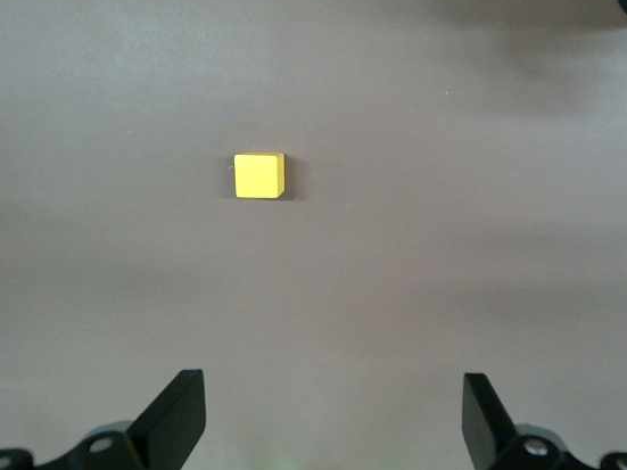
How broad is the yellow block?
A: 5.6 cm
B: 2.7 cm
A
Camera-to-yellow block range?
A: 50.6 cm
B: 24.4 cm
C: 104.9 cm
A
